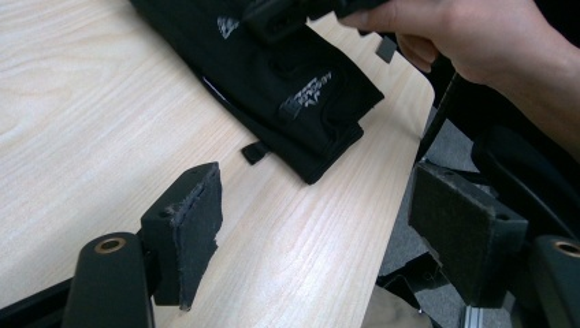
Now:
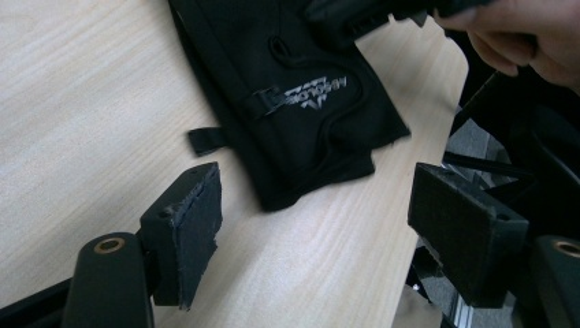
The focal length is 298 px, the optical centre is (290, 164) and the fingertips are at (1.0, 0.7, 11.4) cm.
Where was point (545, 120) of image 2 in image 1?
[500, 138]
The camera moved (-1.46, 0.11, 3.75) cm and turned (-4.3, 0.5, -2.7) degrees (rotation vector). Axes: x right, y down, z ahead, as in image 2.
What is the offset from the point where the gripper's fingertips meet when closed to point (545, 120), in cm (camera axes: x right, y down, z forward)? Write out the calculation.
In image 1: (500, 138)
Lens distortion: small
Corrected for the turn = (500, 138) rotated by (4.3, -0.5, 2.7) degrees = (499, 125)
Disparity in x = 499 - 545 = -46 px
Pixels from centre = 499 - 290 = 209 px
Depth = (focal length × move right - pixels from centre × move ahead) / disparity = (298 × (-1.46) - 209 × 3.75) / (-46) = (-435.08 - 783.75) / (-46) = -1218.83 / (-46) = 26.5 cm
Right of the camera ≈ 22.9 cm
Down from the camera ≈ -3.9 cm
From the fingertips = (right, down, depth) - fingertips = (22.9, -3.9, 26.5) - (1.0, 0.7, 11.4) = (21.9, -4.6, 15.1) cm
Between the fingers? no
